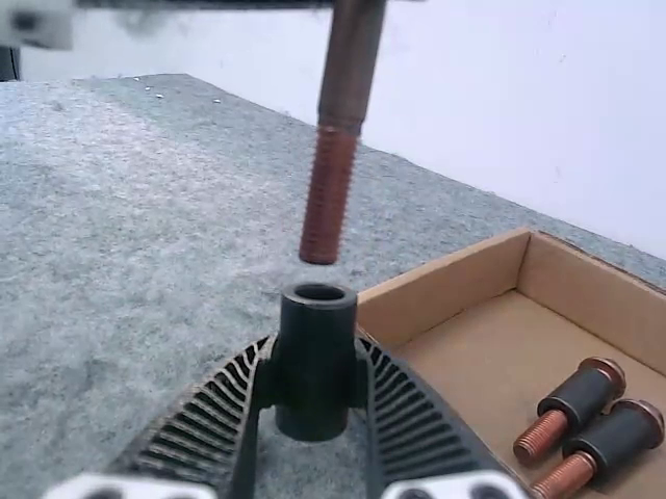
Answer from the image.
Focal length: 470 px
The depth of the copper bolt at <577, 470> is 172 millimeters.
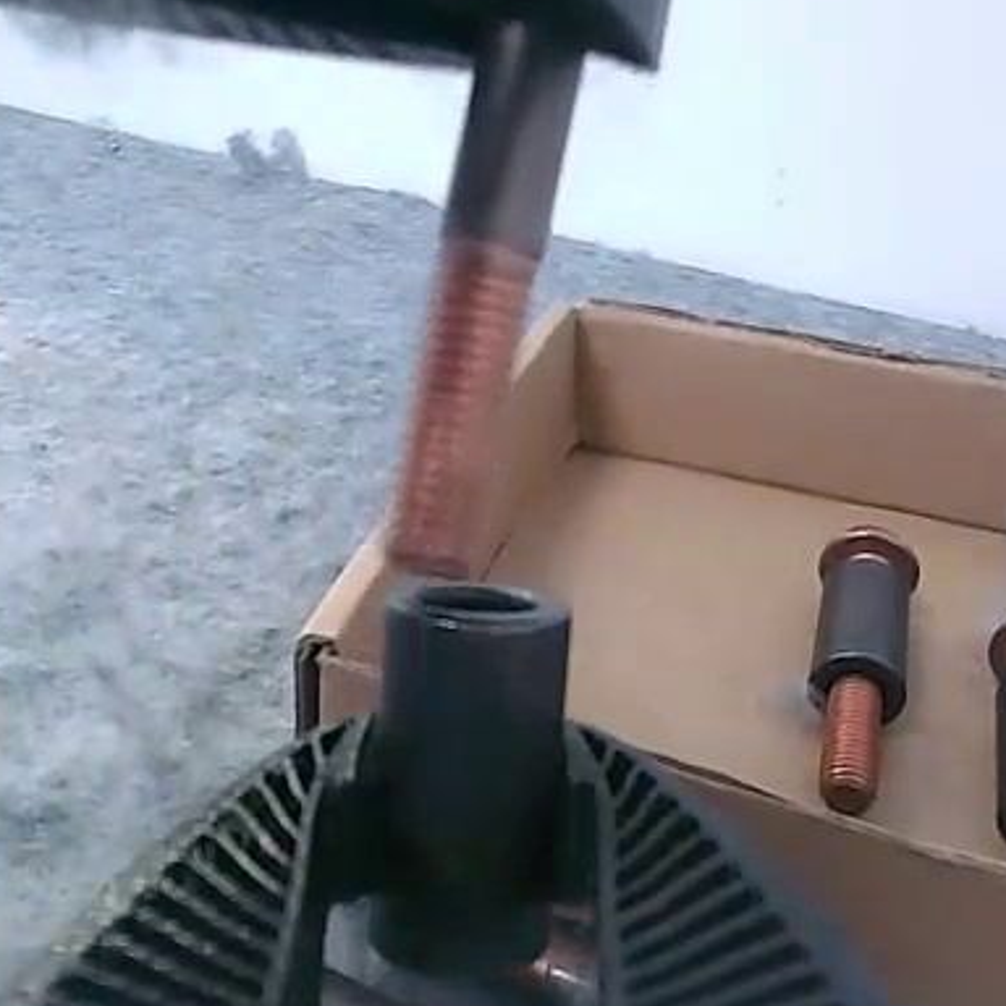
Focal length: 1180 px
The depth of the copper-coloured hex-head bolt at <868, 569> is 257 millimeters.
